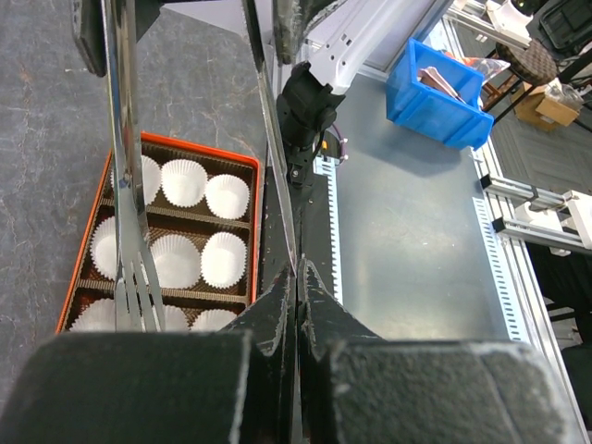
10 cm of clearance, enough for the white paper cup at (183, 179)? Yes
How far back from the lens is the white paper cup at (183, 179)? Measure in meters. That's 0.506 m.
